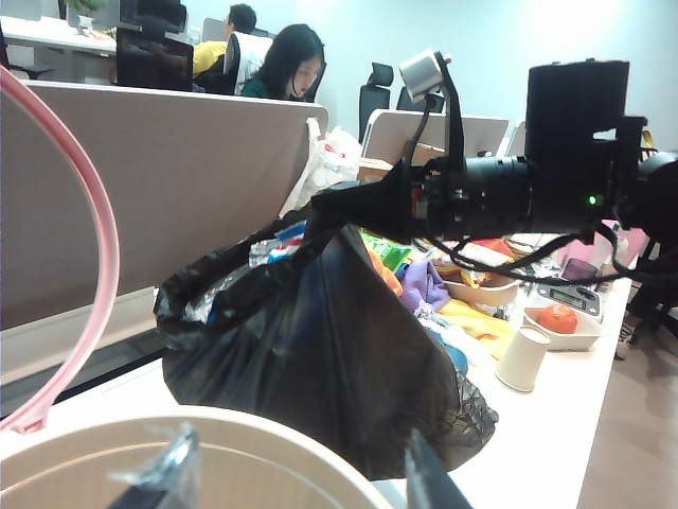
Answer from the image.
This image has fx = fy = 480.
Q1. If you stood behind the camera looking the way it points, which hand would be on the side of the paper cup: left or right?
(A) right (B) left
A1. A

Q2. Which side of the image, left or right, is nearer to the paper cup?
(A) left (B) right
A2. B

